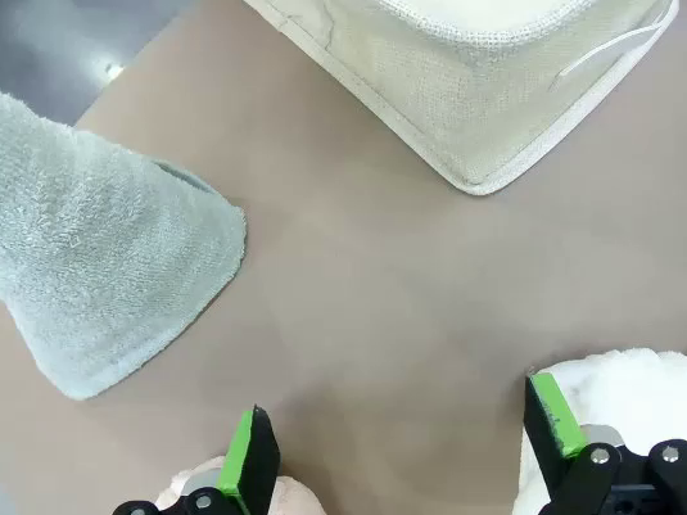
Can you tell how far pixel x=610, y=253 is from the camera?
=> 8.8 in
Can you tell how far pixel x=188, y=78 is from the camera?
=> 11.8 in
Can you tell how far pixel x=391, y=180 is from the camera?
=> 10.1 in
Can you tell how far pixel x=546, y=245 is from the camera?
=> 9.2 in
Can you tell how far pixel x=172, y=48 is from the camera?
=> 12.1 in
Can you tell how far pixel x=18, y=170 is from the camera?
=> 4.6 in
